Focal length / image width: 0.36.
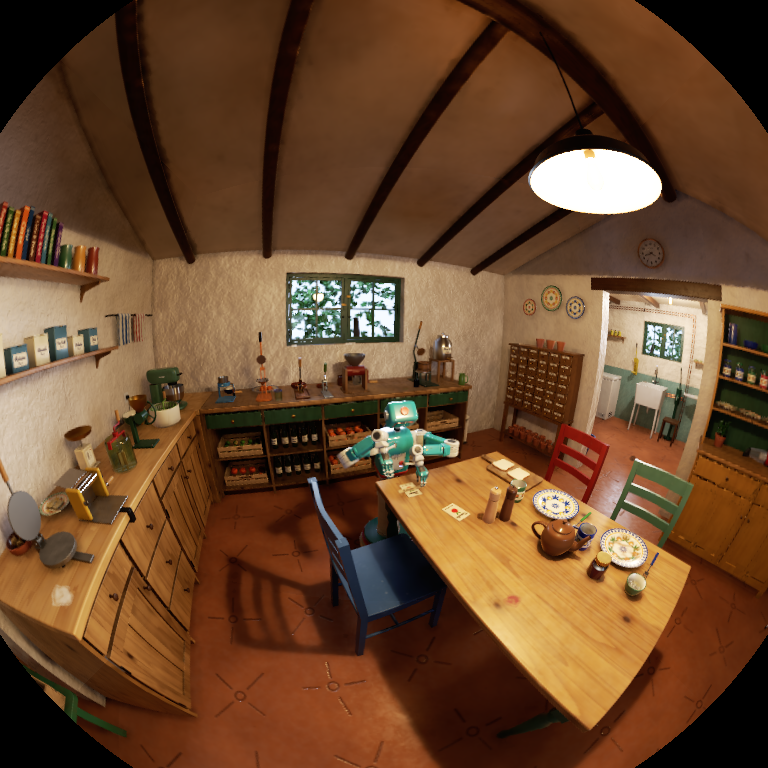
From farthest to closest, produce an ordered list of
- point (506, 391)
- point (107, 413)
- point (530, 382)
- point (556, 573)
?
point (506, 391) → point (530, 382) → point (107, 413) → point (556, 573)

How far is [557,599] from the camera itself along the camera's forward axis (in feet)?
1.887

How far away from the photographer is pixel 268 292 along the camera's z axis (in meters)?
2.452

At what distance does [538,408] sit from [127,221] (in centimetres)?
449.2

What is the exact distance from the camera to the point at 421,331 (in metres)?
3.182

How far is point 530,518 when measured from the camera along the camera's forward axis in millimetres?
1008

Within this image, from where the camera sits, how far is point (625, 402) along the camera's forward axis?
4.005m

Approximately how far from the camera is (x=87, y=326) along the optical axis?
39.17 inches

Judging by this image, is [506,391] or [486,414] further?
[486,414]

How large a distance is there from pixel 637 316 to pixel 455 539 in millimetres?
5598

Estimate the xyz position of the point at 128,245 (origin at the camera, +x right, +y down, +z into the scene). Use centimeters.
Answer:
(-209.3, -113.5, 136.0)

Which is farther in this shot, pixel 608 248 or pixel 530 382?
pixel 530 382

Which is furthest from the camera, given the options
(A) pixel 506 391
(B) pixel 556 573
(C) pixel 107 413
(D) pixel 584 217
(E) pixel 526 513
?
(A) pixel 506 391

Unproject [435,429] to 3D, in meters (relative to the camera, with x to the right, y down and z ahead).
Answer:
(0.556, 0.491, 2.922)

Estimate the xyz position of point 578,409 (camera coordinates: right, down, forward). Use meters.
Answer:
(2.219, 0.291, 2.604)

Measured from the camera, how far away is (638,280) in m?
1.724

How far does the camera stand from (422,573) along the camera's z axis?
3.527 feet

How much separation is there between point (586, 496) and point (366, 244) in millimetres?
2853

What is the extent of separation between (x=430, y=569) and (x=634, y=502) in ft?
8.145

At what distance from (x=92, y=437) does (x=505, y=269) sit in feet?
15.027

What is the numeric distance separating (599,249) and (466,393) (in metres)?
2.240

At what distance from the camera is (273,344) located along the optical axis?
8.496 ft

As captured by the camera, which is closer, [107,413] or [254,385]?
[107,413]
